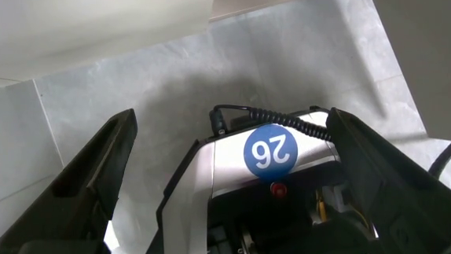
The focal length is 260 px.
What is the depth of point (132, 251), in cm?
69.8
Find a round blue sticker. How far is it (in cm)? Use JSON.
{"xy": [270, 149], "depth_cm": 44.2}
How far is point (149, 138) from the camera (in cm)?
65.3
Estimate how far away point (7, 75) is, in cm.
43.4
